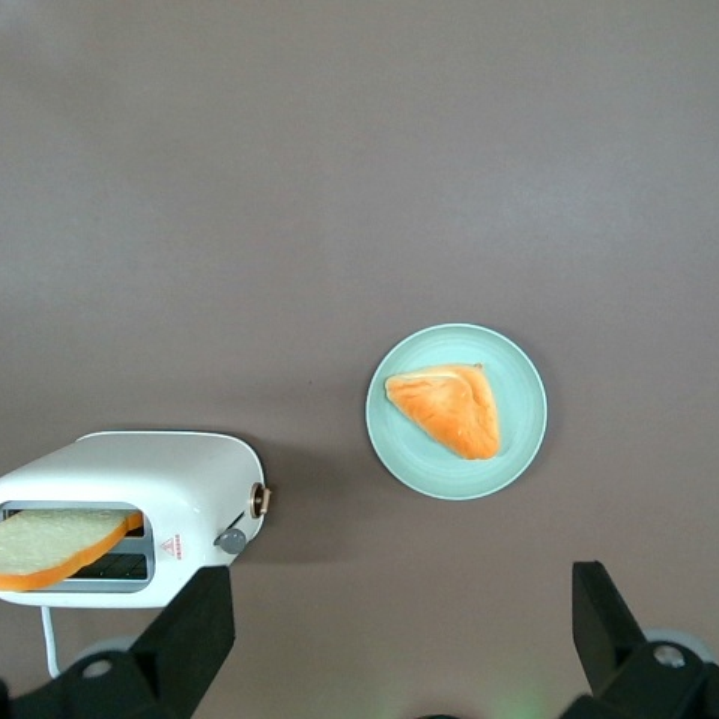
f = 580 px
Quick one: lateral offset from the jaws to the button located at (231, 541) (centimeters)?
I'd say 19.0 cm left.
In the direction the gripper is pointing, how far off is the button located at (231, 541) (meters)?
About 0.361 m along the axis.
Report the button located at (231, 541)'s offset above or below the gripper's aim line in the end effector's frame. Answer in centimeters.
It's 16.2 cm down.
